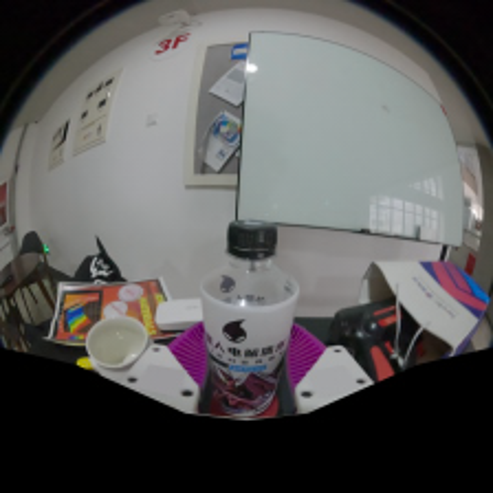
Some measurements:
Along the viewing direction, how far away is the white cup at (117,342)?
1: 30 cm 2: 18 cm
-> 2
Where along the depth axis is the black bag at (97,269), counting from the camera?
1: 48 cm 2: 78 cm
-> 1
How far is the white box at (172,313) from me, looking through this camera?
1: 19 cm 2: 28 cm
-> 2
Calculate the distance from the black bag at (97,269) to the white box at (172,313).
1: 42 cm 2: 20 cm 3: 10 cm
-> 1
